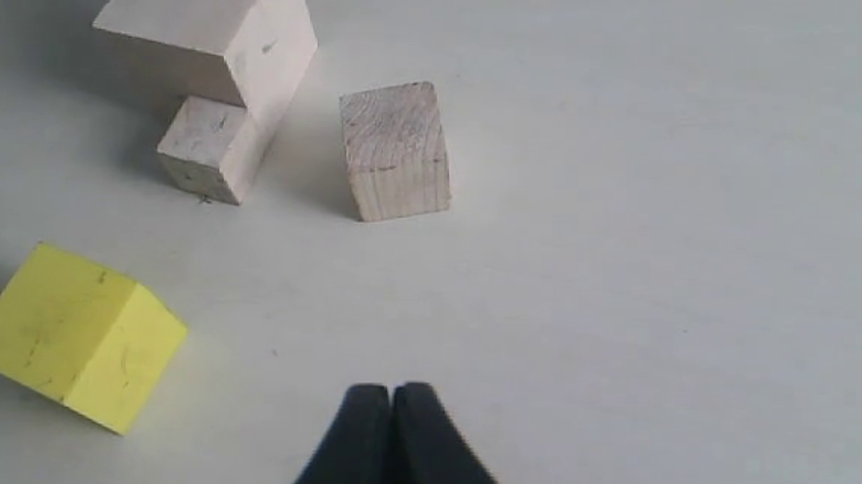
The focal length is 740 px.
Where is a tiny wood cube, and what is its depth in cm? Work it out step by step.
Position in the image: (392, 124)
Opposite edges: (385, 87), (405, 214)
Span in pixels = √((405 − 385)² + (214 − 87)²) = 129 px
True span ≈ 6.7 cm
Distance from the camera = focal length × true span ÷ span in pixels = 740 × 6.7 ÷ 129 = 38.4 cm
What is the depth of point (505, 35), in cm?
45.4
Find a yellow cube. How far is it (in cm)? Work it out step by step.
Position in the image: (73, 328)
Opposite edges: (2, 294), (160, 374)
Span in pixels = √((160 − 2)² + (374 − 294)²) = 177 px
True span ≈ 8.1 cm
Distance from the camera = focal length × true span ÷ span in pixels = 740 × 8.1 ÷ 177 = 33.9 cm
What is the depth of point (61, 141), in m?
0.46
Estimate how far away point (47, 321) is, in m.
0.33
